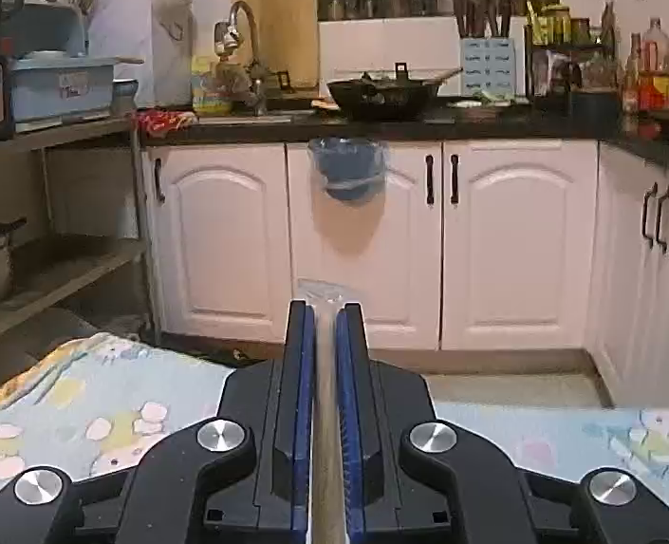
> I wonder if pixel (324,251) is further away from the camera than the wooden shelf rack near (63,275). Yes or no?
yes
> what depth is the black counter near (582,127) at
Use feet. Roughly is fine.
4 feet
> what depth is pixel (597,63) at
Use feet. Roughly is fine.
5 feet
